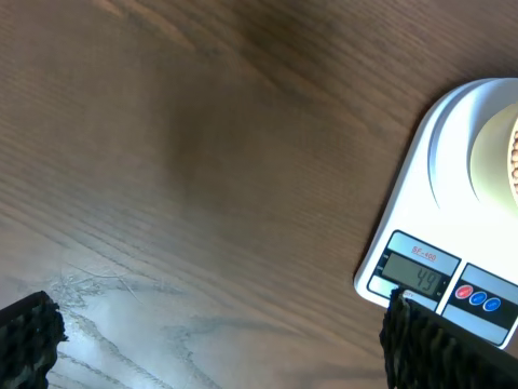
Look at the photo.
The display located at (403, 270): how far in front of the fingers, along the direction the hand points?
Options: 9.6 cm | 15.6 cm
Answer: 15.6 cm
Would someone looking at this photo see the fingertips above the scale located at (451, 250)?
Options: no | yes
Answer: no
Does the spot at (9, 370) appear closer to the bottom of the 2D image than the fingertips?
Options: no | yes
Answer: yes
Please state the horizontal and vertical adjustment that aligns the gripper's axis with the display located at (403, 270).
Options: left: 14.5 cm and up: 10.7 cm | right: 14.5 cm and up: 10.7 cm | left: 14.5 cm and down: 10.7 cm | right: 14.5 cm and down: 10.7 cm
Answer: right: 14.5 cm and down: 10.7 cm
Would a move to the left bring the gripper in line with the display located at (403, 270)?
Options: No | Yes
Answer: No
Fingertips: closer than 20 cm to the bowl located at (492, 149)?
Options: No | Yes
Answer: No
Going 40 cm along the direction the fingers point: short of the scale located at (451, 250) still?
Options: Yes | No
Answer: No
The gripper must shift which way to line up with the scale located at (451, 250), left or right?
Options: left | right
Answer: right
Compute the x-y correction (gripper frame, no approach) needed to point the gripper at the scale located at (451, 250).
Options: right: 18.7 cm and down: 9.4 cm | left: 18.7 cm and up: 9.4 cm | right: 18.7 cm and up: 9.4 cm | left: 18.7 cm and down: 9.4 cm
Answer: right: 18.7 cm and down: 9.4 cm
